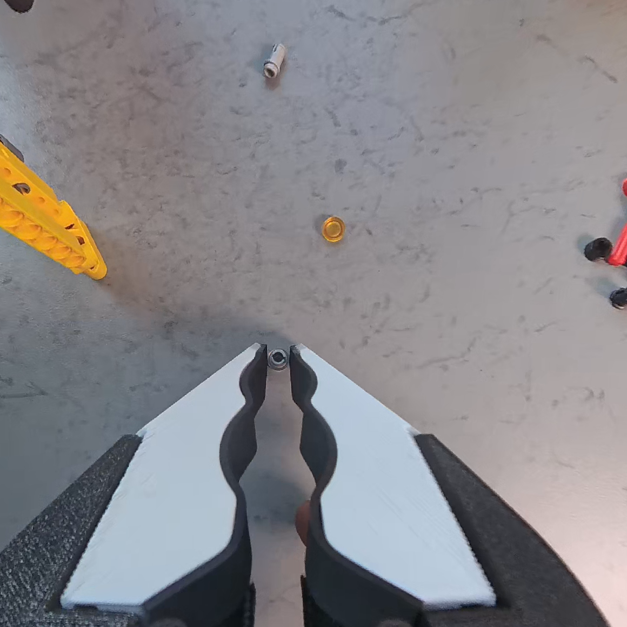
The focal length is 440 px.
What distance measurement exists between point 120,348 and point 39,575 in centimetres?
10.2

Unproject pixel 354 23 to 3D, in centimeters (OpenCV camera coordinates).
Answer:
(1.3, -10.0, 18.2)

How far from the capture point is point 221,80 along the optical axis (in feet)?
0.57

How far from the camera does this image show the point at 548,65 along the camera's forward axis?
183mm

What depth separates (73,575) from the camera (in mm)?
57

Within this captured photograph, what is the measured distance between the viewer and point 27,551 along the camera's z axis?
0.06 metres

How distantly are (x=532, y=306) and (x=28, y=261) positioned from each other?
0.18 meters

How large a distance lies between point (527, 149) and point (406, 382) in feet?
0.31

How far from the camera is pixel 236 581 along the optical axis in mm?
65

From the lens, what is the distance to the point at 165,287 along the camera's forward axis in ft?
0.52

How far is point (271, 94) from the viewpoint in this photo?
0.17 m

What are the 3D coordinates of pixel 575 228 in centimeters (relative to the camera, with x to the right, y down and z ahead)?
(9.2, -2.6, 17.1)

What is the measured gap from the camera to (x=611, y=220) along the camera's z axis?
0.17 m

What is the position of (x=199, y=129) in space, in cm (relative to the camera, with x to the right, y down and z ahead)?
(-4.3, -6.3, 17.0)

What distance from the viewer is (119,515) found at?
6.8 cm
